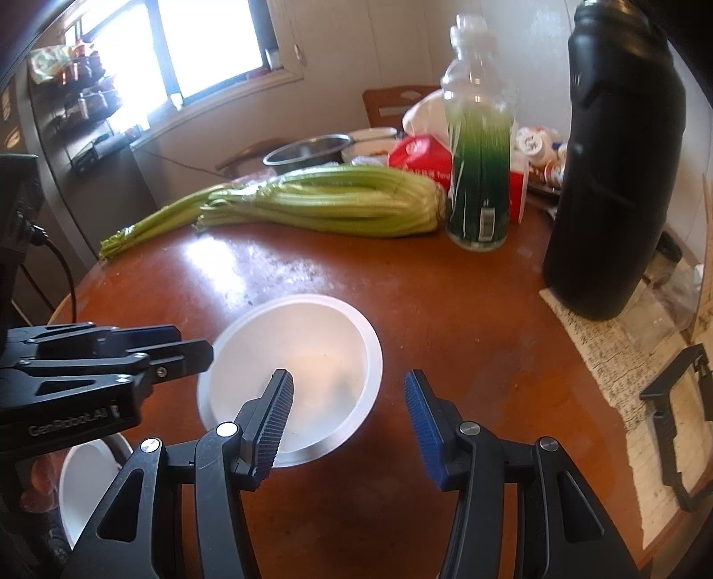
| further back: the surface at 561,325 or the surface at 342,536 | The surface at 561,325 |
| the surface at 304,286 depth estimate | 269mm |
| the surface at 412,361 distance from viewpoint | 192mm |
